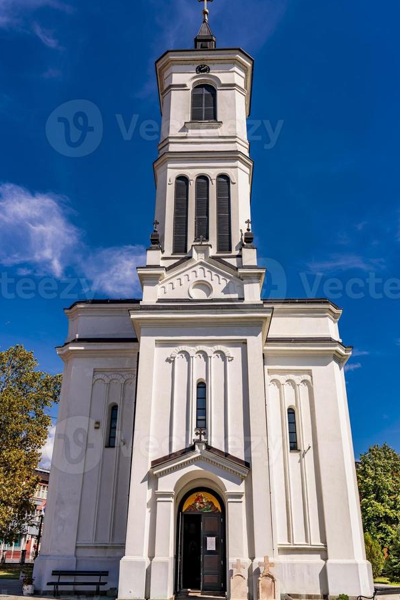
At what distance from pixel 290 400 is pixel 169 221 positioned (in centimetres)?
1058

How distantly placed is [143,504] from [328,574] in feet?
24.3

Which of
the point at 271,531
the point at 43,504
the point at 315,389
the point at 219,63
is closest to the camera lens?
the point at 271,531

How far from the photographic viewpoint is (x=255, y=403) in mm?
19267

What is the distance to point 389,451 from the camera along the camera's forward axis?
141 ft

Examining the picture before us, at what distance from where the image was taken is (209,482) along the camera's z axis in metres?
19.5

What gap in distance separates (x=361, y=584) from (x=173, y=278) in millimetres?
13992

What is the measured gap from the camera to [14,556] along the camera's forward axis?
189 feet

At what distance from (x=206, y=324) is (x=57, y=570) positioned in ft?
37.1

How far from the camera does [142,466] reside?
60.4 feet

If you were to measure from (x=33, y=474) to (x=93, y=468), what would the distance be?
13562mm

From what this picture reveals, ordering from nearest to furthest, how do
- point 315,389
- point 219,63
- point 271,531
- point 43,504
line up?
1. point 271,531
2. point 315,389
3. point 219,63
4. point 43,504

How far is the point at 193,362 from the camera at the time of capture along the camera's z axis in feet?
66.9

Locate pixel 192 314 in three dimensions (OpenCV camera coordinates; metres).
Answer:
(-0.32, 0.61, 20.82)

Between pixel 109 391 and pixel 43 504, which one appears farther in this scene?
pixel 43 504

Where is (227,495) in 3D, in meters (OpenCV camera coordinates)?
(0.98, 6.93, 17.80)

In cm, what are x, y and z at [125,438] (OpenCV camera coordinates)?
(-327, 610, 2206)

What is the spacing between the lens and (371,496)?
38.1 metres

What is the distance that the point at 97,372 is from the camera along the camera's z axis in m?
23.5

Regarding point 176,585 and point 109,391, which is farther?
point 109,391

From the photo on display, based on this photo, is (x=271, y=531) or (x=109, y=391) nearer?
(x=271, y=531)

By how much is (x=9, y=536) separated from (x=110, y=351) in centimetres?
1742

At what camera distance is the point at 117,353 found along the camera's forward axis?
77.4ft
